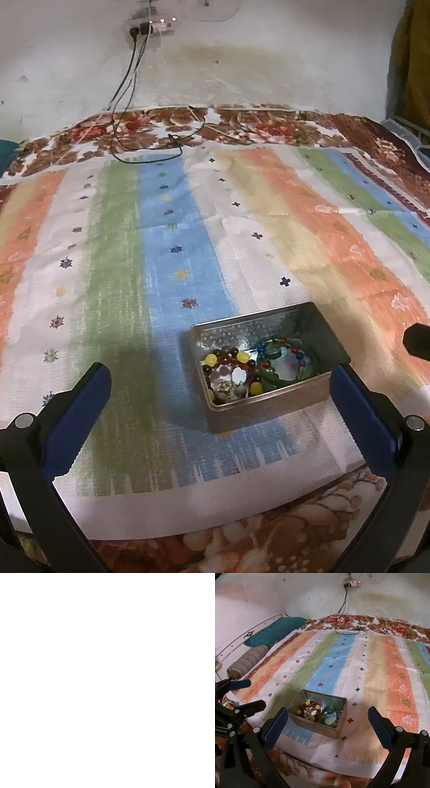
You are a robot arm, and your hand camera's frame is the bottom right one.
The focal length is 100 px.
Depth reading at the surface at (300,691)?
11.7in
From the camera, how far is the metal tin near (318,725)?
8.1in
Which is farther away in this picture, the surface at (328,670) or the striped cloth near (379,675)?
the surface at (328,670)
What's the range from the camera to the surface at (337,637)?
26.7in
